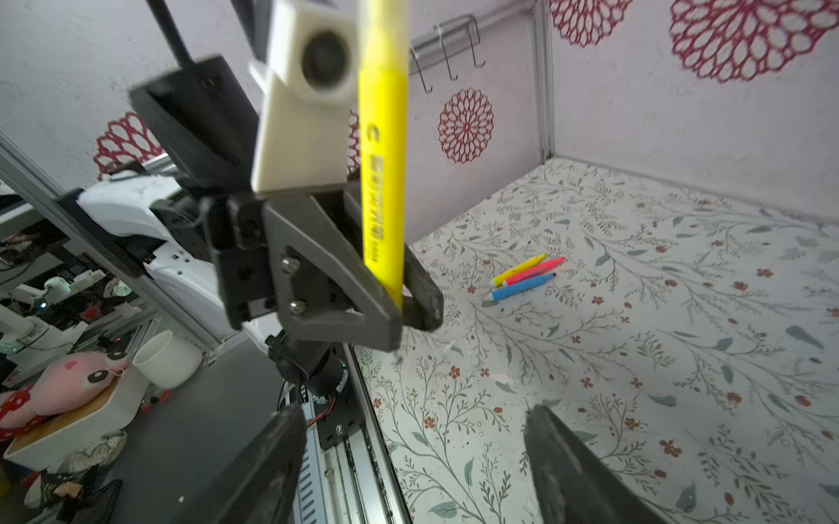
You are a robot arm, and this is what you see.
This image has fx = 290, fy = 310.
Query: Looking down the gripper's axis, how far ahead of the tips is the yellow pen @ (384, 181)?
[A] 0.8 inches [B] 1.3 inches
Result: B
Query: What move in the plane normal to the approach direction makes the tool tip face the yellow pen head-on?
[A] 0.4 inches left, 2.5 inches up [B] 0.4 inches left, 2.5 inches down
Result: A
